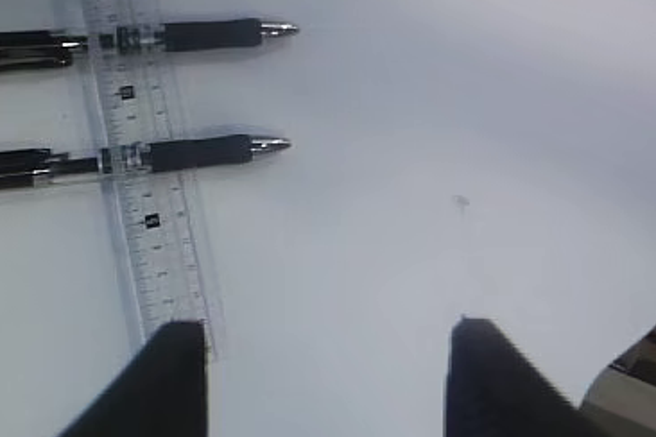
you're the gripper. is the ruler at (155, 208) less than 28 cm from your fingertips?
Yes
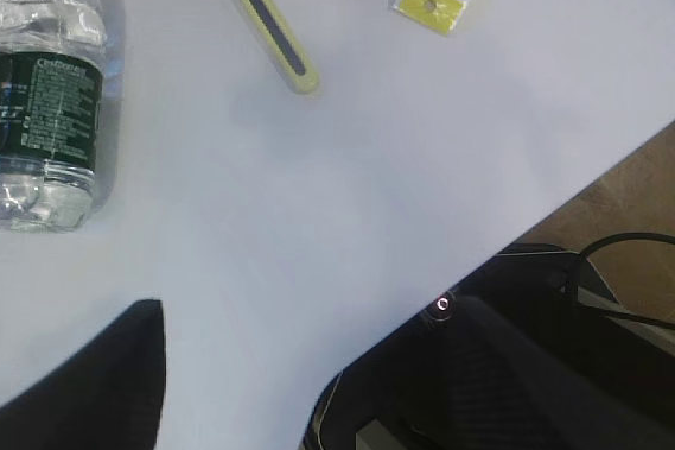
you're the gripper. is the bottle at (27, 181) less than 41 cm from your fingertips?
Yes
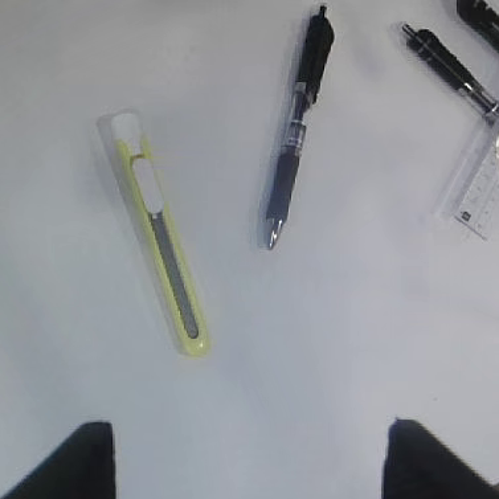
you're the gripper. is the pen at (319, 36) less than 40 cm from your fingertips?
Yes
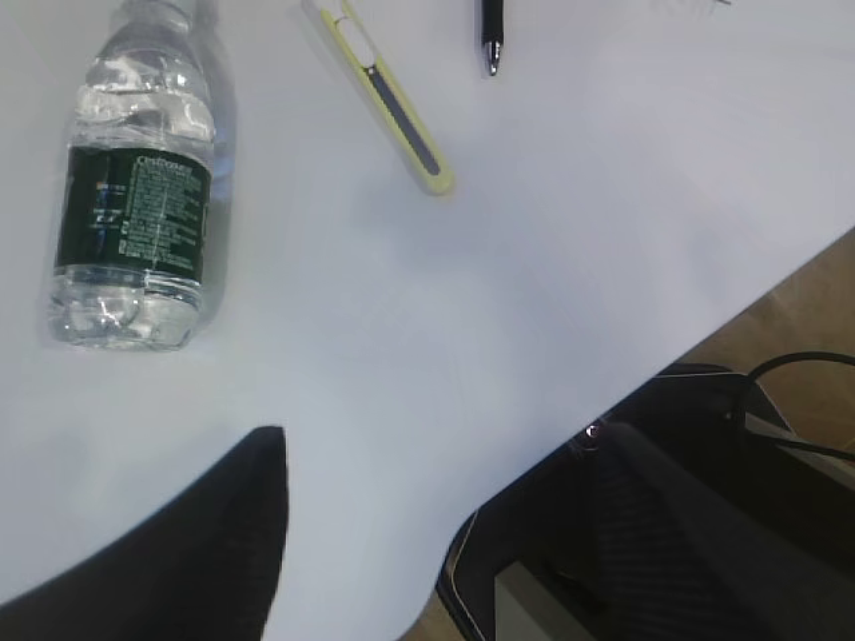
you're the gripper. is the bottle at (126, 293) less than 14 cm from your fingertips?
No
